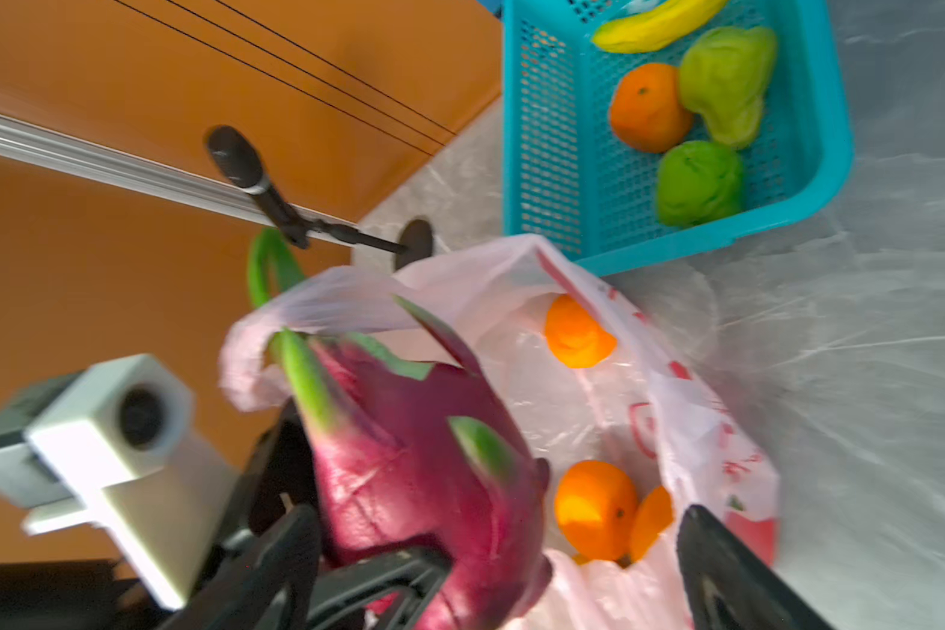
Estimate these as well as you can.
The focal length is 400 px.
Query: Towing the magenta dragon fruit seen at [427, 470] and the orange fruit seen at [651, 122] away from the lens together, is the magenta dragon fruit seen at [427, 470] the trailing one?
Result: yes
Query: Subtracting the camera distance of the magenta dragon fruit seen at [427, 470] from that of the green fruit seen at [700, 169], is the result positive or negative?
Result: positive
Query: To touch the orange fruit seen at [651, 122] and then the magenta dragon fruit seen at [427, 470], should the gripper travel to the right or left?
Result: left
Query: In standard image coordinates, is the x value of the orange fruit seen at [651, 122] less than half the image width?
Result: no
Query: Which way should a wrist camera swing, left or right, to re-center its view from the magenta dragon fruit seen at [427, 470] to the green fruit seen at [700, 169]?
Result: right
